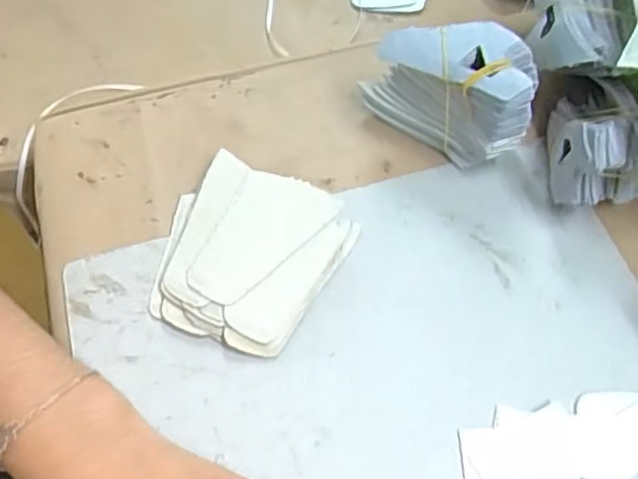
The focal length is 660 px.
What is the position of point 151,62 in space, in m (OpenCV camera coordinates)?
(-0.124, -0.131, 0.491)

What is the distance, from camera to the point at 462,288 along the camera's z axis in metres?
0.366

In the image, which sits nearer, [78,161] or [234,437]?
[234,437]

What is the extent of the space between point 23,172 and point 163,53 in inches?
5.29

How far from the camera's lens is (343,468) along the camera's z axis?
31.9 centimetres

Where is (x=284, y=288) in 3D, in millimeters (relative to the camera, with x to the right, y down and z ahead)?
(-18, 26, 351)

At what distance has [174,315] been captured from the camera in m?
0.353

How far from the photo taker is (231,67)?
1.507 ft

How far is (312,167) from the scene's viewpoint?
40.5 centimetres

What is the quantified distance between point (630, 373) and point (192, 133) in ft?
0.936

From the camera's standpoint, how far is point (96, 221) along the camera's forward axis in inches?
15.40

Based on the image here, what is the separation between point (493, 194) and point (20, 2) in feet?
1.294

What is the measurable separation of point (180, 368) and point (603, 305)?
0.229 m

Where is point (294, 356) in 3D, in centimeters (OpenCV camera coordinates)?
(-1.3, 6.1, 34.6)

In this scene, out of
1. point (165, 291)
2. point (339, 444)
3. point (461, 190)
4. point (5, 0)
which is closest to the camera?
point (339, 444)

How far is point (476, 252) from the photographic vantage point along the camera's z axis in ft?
1.238

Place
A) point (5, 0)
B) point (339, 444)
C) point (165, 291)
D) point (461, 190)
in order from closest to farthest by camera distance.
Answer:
point (339, 444)
point (165, 291)
point (461, 190)
point (5, 0)

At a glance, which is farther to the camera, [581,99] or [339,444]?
[581,99]

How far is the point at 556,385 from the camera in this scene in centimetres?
33.4

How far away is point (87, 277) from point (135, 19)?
0.243 meters

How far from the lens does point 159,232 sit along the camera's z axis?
1.263 ft

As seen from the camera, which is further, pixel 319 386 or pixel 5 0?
pixel 5 0

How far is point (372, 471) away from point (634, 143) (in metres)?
0.216
